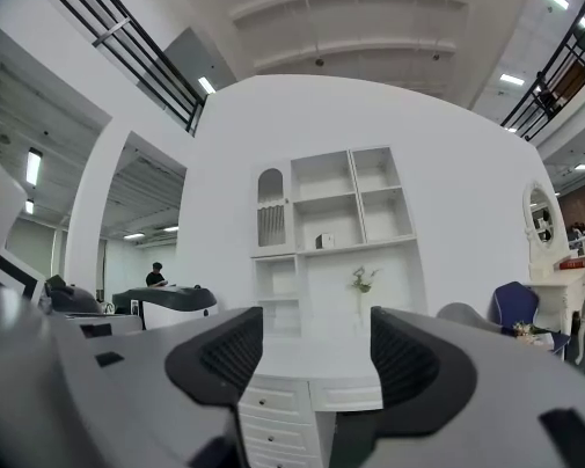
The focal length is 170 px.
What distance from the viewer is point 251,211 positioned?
1124 millimetres

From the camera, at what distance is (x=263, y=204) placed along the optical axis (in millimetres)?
1106

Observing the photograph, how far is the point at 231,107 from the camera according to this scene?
6.086 ft

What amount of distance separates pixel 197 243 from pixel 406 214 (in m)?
1.655

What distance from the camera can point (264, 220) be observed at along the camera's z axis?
1.089m

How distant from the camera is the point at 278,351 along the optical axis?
107.4 cm

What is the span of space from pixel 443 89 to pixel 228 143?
425.3 centimetres

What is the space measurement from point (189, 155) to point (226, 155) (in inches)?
23.68

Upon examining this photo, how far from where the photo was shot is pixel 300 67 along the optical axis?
9.677ft

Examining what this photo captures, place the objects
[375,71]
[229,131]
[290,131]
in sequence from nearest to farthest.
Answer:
[290,131], [229,131], [375,71]

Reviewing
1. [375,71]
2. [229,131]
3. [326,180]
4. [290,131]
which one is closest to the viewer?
[326,180]

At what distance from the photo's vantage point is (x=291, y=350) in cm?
105.5

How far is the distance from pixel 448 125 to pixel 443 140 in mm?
240

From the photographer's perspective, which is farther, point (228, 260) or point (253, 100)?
point (253, 100)

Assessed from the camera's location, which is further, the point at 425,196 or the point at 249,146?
the point at 249,146

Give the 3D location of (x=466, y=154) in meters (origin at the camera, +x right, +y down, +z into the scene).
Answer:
(1.455, -0.668, 0.972)

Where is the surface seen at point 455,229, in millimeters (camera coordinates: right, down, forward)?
(1146, -15, 930)

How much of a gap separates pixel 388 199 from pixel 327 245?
1.820 feet

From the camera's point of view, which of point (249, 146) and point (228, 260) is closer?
point (228, 260)

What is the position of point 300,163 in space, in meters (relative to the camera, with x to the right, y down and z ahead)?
(0.050, -0.489, 1.165)

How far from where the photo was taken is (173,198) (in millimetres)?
2573

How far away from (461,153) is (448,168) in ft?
0.817

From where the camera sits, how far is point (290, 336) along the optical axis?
1.078 m
